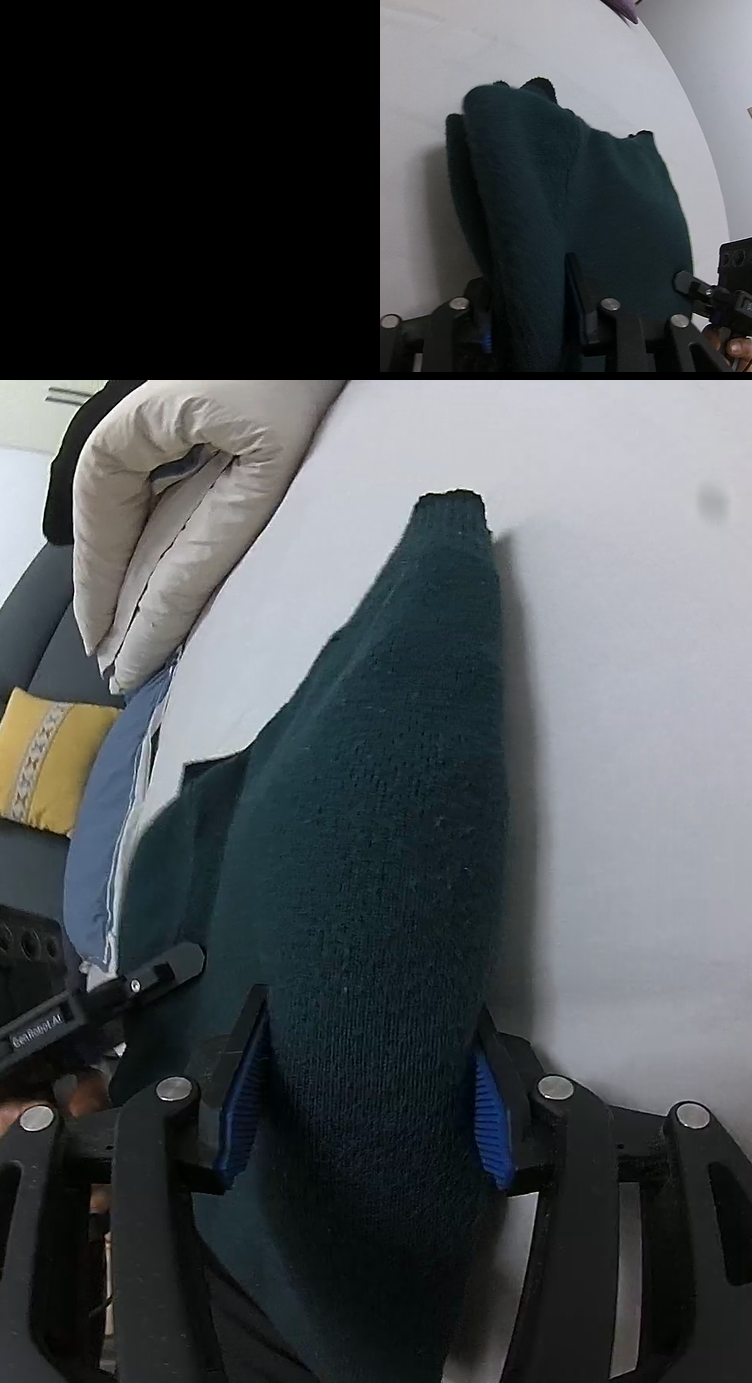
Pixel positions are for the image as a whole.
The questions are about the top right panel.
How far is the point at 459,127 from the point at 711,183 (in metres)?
0.723

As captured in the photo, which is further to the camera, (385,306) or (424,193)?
(424,193)

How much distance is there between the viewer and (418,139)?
119 millimetres

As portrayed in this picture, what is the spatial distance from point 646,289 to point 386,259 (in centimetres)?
18.6

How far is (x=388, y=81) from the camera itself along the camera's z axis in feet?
0.370

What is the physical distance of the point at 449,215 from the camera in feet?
0.393

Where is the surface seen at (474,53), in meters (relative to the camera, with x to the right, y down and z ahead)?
(-0.076, -0.118, 0.173)

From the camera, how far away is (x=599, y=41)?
1.329 ft

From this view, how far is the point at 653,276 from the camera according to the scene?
0.612ft

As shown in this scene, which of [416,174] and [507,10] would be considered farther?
[507,10]

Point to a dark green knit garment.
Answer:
[571,170]

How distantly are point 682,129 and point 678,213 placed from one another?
42.0 centimetres

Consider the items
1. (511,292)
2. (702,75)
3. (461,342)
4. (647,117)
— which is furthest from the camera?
(702,75)

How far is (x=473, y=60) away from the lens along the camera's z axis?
0.170 metres

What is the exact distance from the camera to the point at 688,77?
1.560 m

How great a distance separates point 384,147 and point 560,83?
19.3 centimetres

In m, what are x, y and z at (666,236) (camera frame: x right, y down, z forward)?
(0.098, 0.047, 0.210)

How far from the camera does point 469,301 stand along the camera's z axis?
0.078 m
